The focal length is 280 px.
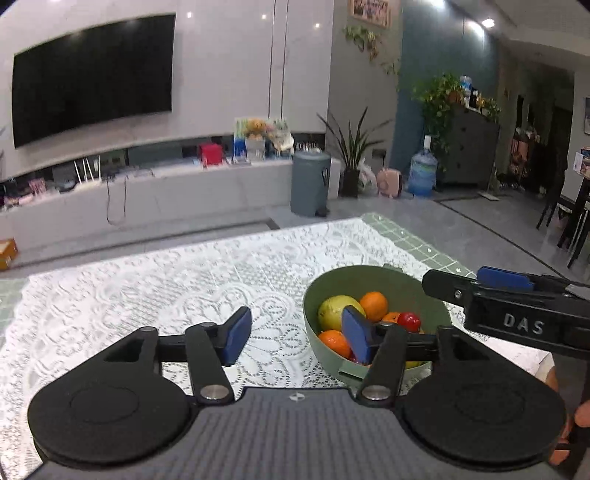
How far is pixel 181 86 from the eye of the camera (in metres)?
1.500

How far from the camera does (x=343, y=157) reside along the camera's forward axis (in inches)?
84.62

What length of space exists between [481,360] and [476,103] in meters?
3.772

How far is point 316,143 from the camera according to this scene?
216.1 centimetres

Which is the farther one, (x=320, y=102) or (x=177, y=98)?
(x=320, y=102)

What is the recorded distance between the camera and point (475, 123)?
242.4 cm

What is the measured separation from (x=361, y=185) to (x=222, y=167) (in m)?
1.174

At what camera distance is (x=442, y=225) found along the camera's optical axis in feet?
6.206

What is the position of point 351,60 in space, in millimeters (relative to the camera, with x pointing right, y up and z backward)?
(465, 1558, -1900)

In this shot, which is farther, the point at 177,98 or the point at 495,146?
the point at 495,146

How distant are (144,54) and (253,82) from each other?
0.807m

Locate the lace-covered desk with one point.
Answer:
(148,288)

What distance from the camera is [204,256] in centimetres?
56.9

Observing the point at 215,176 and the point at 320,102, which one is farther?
the point at 320,102

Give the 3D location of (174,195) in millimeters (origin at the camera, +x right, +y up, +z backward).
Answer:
(-765, 322, -1603)

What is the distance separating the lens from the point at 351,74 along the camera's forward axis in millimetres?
1955

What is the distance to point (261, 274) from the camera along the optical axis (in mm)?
526

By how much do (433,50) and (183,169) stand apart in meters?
2.727
